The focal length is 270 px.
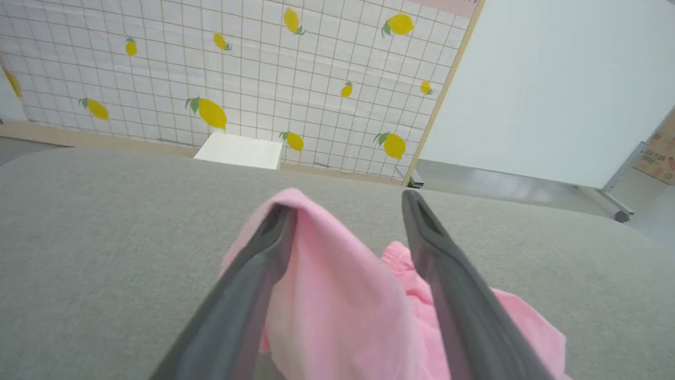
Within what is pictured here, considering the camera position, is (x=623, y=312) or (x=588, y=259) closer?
(x=623, y=312)

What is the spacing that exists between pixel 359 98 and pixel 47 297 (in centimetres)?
76.4

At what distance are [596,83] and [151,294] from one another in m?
1.47

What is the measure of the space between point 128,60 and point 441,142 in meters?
1.09

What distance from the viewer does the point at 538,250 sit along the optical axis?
0.36 metres

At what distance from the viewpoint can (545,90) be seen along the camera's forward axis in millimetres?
982

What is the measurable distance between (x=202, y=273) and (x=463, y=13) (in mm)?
832

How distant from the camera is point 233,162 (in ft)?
2.45

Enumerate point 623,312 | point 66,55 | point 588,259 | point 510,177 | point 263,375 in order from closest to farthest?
point 263,375
point 623,312
point 588,259
point 66,55
point 510,177

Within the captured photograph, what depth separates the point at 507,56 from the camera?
89.9 centimetres

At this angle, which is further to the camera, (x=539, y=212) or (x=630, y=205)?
(x=630, y=205)

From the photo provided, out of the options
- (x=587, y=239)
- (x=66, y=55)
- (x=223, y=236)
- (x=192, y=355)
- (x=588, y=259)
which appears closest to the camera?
(x=192, y=355)

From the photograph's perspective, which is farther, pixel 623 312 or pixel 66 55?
pixel 66 55

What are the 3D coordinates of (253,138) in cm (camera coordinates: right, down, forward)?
(-27.2, -17.0, 86.4)

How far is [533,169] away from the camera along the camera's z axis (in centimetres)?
121.5

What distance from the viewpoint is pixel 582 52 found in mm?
899

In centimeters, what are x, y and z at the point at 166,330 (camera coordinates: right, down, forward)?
(-12.3, 10.2, 19.1)

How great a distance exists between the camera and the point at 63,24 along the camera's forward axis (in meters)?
0.63

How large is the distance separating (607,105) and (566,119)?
17.4 centimetres

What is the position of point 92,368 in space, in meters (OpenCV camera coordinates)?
(-0.157, 0.115, 0.165)

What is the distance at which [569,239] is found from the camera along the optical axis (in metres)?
0.40

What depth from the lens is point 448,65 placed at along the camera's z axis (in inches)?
29.78

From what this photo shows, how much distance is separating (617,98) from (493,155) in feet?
1.72
